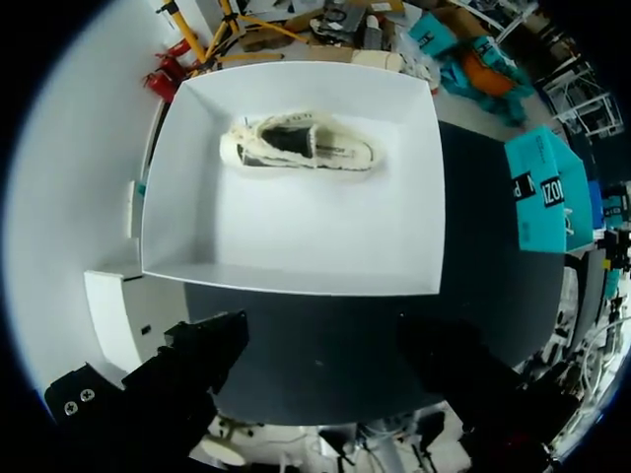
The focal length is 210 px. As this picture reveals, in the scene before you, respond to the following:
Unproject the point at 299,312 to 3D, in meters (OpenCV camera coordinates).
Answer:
(-0.039, 0.122, 0.348)

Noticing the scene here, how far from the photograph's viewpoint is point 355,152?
31.4 centimetres

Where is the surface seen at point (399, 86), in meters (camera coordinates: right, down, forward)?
(0.114, -0.228, 0.225)

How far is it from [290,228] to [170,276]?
0.204 m

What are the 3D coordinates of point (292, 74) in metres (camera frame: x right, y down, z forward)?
(-0.041, -0.235, 0.219)

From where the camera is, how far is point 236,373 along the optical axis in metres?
0.349

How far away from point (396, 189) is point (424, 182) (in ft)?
0.295

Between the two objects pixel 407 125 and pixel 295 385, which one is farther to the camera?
pixel 295 385

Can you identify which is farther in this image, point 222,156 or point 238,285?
point 222,156

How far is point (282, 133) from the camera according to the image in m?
0.291

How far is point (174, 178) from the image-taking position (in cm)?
24.1

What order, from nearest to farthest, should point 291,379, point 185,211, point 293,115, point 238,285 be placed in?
point 238,285 < point 293,115 < point 185,211 < point 291,379

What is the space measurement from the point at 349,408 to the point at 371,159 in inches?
19.81

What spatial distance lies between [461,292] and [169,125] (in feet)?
1.952

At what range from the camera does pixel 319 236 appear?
34.4 cm

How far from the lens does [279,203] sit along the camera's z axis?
342 millimetres

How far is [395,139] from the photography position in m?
0.341

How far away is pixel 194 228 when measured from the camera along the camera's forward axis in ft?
1.053

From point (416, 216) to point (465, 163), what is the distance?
23.0 centimetres

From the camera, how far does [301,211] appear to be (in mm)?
343

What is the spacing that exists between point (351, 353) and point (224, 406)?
1.156ft

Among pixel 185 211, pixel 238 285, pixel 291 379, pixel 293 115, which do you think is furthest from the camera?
pixel 291 379

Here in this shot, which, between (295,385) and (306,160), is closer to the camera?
(306,160)
